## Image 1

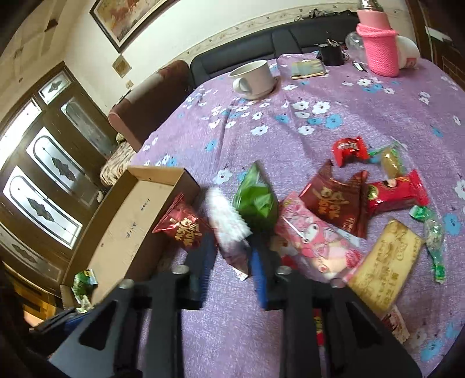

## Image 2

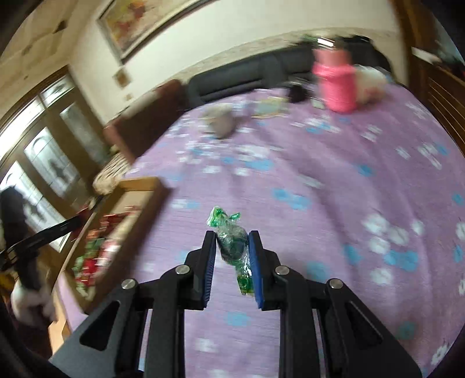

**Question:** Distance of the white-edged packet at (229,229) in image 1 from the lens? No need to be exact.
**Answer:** ~11 centimeters

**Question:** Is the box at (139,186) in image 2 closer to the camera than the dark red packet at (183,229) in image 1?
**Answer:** no

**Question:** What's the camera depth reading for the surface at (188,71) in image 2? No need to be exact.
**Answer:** ~154 centimeters

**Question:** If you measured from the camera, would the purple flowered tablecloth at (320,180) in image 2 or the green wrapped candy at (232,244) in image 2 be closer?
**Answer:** the green wrapped candy

